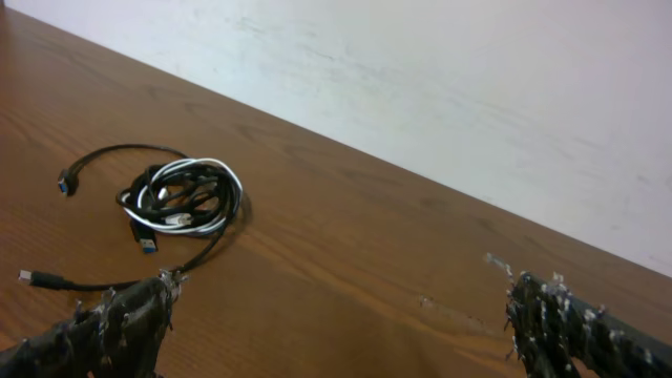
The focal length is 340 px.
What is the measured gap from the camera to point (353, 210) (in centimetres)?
46.1

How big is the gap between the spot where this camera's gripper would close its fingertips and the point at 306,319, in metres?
0.215

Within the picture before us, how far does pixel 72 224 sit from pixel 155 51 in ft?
1.700

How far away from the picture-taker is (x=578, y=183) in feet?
1.773

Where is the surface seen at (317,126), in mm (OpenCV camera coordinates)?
(-29, -116, 648)

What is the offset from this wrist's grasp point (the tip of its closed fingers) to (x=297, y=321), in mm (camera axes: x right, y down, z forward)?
(-30, 79, 195)

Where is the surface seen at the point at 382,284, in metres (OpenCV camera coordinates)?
(0.052, 0.101, 0.356)

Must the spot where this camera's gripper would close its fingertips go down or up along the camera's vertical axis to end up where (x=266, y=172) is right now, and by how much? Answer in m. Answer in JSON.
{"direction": "up", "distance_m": 0.056}

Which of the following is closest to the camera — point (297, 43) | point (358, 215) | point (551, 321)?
point (551, 321)

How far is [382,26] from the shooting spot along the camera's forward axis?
1.779 ft

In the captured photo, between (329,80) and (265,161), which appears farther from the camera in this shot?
(329,80)

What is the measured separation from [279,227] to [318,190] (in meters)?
0.107

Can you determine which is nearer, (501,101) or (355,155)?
(501,101)

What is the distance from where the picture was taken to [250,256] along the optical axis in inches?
13.32

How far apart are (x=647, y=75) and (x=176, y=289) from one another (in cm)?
63.1

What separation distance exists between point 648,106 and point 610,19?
134 millimetres

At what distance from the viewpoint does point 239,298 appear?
29.3 centimetres

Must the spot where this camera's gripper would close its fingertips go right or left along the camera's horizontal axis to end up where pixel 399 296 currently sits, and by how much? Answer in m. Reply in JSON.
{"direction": "right", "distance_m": 0.068}

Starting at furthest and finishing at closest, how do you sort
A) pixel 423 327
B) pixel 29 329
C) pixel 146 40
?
pixel 146 40, pixel 423 327, pixel 29 329

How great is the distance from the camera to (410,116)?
1.916 feet

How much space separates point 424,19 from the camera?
0.519 m

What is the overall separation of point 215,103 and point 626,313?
708mm

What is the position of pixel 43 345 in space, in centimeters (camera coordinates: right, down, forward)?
(-5.5, 3.0, 6.5)

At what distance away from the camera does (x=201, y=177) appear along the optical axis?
38.2 cm

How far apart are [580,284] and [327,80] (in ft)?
1.625

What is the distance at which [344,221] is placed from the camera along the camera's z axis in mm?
434

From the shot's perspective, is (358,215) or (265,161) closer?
(358,215)
